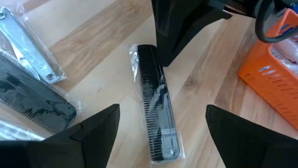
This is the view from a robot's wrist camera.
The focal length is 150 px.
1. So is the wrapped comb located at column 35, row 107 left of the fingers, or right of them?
left
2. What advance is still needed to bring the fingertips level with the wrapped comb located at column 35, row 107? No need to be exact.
13 mm
